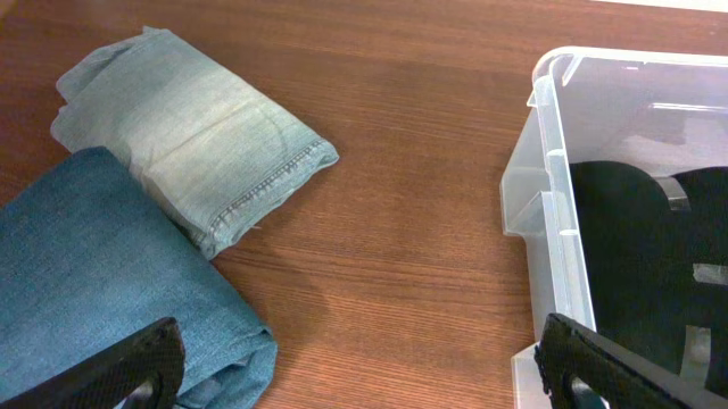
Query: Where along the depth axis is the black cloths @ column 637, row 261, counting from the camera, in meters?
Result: about 0.254 meters
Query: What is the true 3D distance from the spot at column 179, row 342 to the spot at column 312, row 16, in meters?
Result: about 0.469 meters
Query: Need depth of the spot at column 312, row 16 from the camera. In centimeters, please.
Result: about 47.1 centimeters
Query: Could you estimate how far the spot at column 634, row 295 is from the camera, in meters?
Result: about 0.247 meters
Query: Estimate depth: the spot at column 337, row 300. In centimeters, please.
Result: about 31.3 centimeters
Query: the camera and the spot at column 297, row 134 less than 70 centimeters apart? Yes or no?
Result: yes
